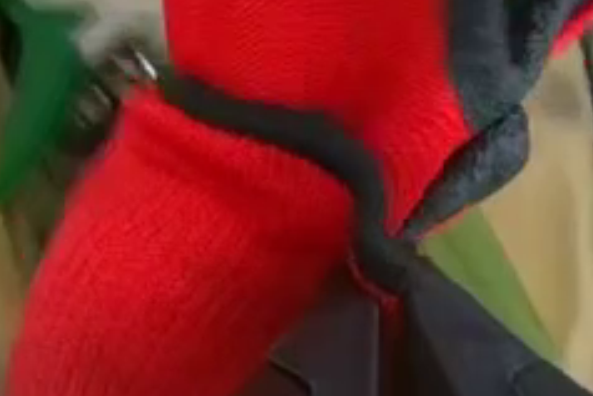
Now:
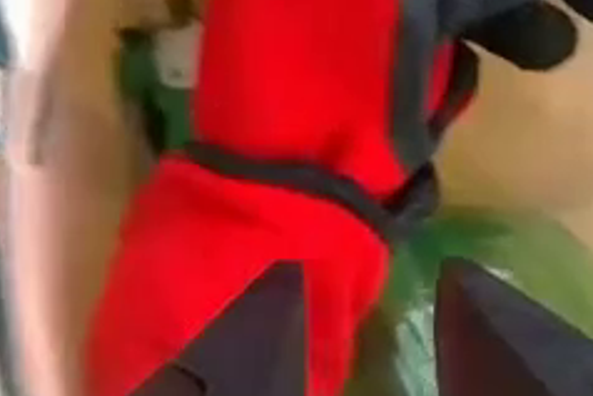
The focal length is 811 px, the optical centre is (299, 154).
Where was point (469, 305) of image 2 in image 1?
on the gripper
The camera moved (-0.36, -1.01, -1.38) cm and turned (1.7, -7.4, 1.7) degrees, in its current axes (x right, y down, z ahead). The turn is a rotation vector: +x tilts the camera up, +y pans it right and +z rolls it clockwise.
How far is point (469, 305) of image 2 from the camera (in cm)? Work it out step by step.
In image 1: it moves with the camera, so can't triangulate
Estimated depth: about 8.9 cm
